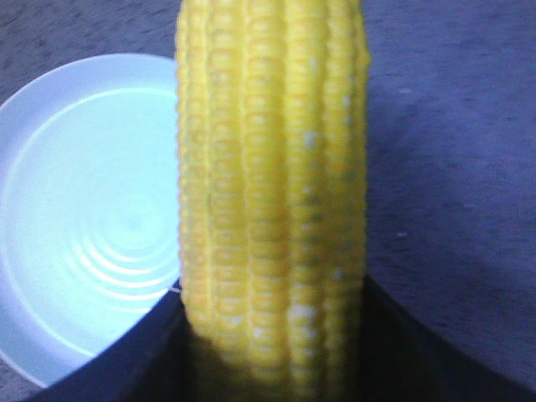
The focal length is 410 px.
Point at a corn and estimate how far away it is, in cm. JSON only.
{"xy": [272, 73], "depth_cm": 8.2}
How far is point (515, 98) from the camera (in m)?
0.236
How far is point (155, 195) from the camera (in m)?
0.228
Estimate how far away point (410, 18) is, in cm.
24.8
